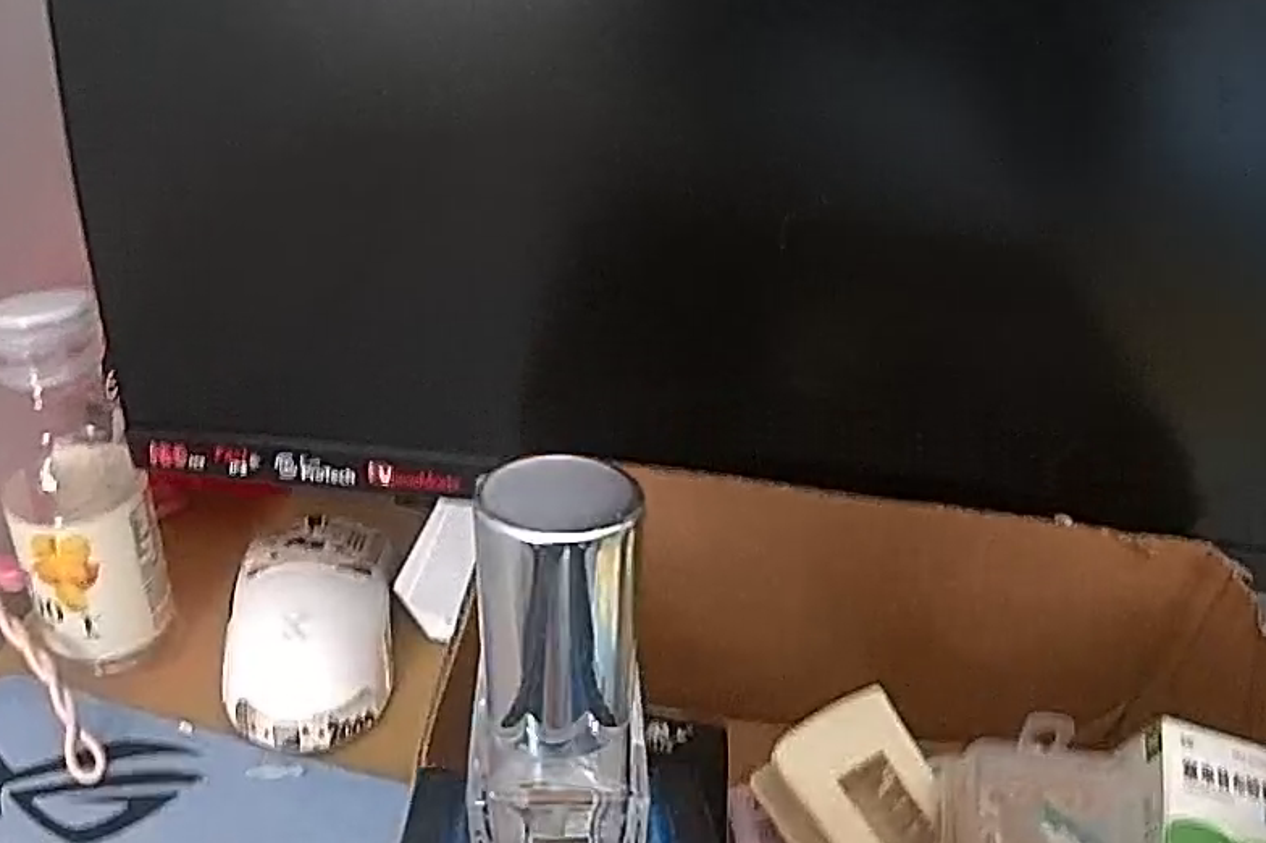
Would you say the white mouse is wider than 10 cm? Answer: No
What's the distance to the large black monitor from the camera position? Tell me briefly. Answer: 19 cm, roughly.
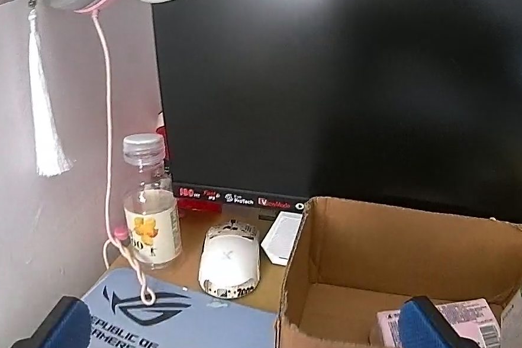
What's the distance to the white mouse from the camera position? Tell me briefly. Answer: 36 cm, roughly.
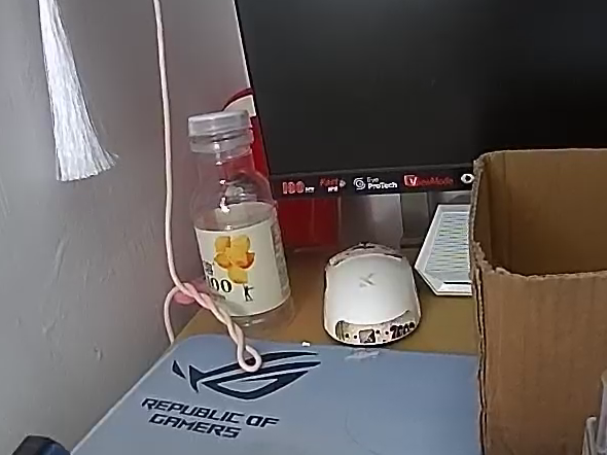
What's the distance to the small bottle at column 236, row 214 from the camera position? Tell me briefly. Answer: 41 cm, roughly.
